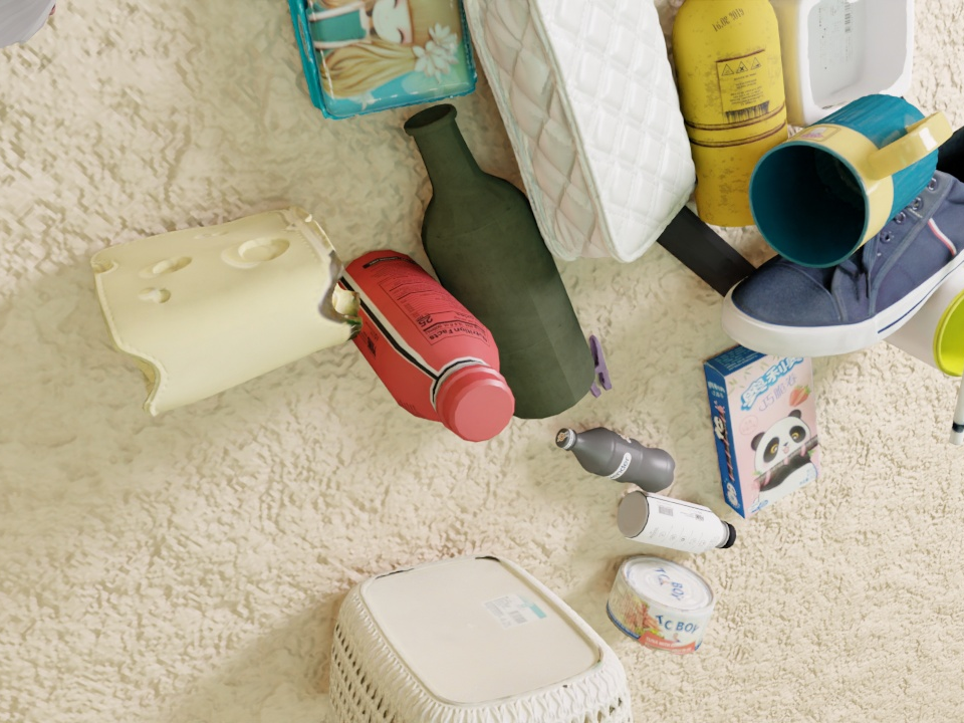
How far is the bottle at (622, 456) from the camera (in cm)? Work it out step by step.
Edge pixels: (555, 436), (674, 476)
Real size ≈ 9.7 cm
Apparent size = √((674 - 555)² + (476 - 436)²) = 126 px
Focal length ≈ 920 px
Distance from the camera = focal length × real size / apparent size = 920 × 9.7 / 126 = 70.8 cm
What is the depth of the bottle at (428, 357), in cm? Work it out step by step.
Edge pixels: (360, 256), (495, 436)
Real size ≈ 12.7 cm
Apparent size = √((495 - 360)² + (436 - 256)²) = 225 px
Distance from the camera = focal length × real size / apparent size = 920 × 12.7 / 225 = 51.9 cm
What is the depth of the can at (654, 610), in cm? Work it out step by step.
Edge pixels: (612, 584), (709, 620)
Real size ≈ 8.7 cm
Apparent size = √((709 - 612)² + (620 - 584)²) = 103 px
Distance from the camera = focal length × real size / apparent size = 920 × 8.7 / 103 = 77.7 cm
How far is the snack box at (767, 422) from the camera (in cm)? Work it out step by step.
Edge pixels: (732, 347), (756, 513)
Real size ≈ 14.2 cm
Apparent size = √((756 - 732)² + (513 - 347)²) = 168 px
Distance from the camera = focal length × real size / apparent size = 920 × 14.2 / 168 = 77.8 cm
